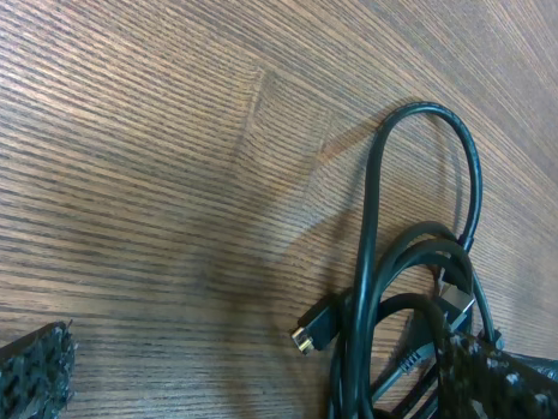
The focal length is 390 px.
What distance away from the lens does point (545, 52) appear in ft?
0.928

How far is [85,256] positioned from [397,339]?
0.538 ft

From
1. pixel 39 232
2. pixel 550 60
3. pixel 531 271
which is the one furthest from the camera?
pixel 531 271

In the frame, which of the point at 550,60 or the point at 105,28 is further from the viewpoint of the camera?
the point at 550,60

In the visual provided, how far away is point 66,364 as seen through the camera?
0.299 feet

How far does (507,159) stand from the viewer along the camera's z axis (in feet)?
0.869

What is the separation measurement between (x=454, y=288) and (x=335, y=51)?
0.487 ft

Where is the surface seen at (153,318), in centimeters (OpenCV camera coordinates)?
(-4.1, 3.5, 12.4)

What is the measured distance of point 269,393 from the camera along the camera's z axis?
15.8cm

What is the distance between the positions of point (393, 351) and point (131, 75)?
181 millimetres

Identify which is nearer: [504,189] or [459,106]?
[459,106]

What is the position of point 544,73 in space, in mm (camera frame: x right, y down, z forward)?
(192, -98, 287)

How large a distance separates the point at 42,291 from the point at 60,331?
21 millimetres

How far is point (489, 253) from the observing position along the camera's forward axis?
26.4cm

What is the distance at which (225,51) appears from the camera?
0.129 metres

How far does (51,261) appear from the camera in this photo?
104 mm

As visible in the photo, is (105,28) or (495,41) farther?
(495,41)

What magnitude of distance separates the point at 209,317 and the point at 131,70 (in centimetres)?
8.5

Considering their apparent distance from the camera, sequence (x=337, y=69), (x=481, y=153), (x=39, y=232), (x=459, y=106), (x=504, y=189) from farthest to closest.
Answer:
1. (x=504, y=189)
2. (x=481, y=153)
3. (x=459, y=106)
4. (x=337, y=69)
5. (x=39, y=232)

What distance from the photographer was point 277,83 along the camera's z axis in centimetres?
14.4

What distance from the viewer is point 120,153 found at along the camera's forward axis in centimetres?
11.2

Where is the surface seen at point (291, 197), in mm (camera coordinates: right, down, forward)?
(5, -5, 154)

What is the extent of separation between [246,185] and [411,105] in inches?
3.90
